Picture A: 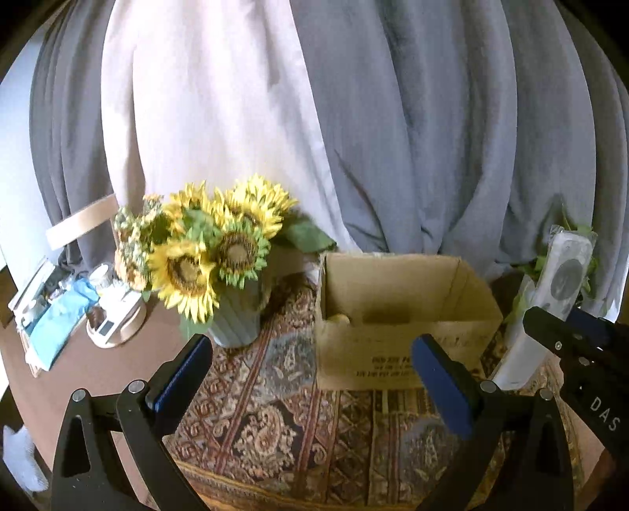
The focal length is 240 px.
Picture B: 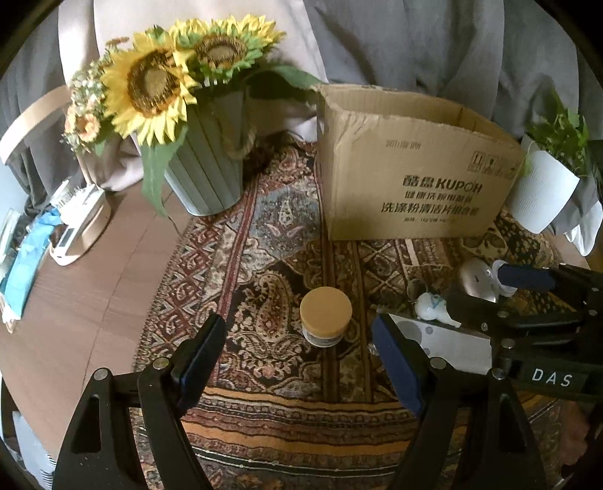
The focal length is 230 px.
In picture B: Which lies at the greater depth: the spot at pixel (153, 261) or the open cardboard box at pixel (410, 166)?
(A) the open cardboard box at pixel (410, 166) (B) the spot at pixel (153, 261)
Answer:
B
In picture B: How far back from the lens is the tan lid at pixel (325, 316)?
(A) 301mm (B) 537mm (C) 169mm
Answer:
C
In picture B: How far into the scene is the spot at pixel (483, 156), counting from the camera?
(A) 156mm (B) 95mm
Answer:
A
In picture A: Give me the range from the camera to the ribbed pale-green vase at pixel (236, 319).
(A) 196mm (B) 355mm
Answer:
B
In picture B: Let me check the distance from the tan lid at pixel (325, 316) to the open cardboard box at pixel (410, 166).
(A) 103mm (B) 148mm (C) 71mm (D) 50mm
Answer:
B
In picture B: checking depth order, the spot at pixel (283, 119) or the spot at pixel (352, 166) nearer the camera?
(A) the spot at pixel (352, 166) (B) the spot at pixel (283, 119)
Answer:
A
